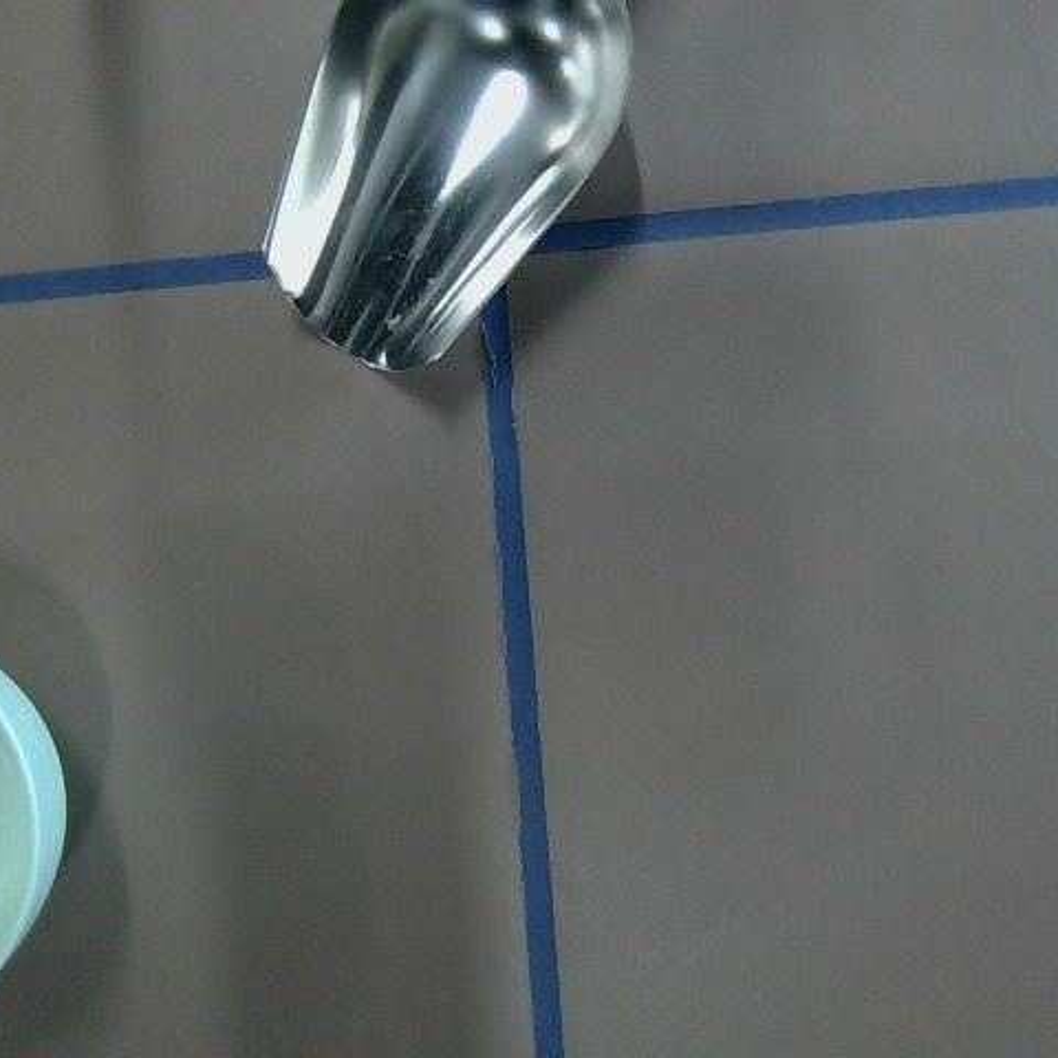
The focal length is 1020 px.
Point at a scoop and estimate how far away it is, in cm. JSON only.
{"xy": [461, 120], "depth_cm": 33.6}
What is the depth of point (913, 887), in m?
0.35
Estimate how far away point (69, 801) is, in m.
0.36
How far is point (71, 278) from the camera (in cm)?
36.5
